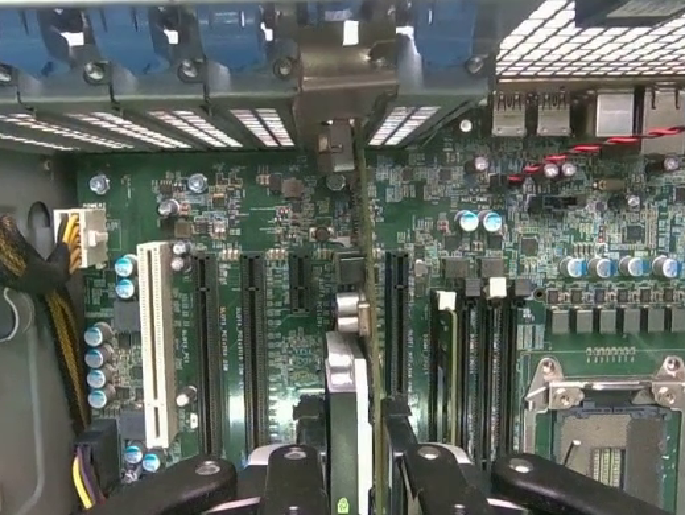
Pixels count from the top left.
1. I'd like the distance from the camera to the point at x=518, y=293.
roughly 21.0 cm
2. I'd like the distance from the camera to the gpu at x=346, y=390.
roughly 13.7 cm
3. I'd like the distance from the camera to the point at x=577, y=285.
roughly 22.9 cm
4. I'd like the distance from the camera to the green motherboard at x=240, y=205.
roughly 22.1 cm
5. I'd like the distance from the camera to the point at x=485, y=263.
roughly 22.4 cm
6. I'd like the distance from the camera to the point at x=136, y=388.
roughly 22.7 cm
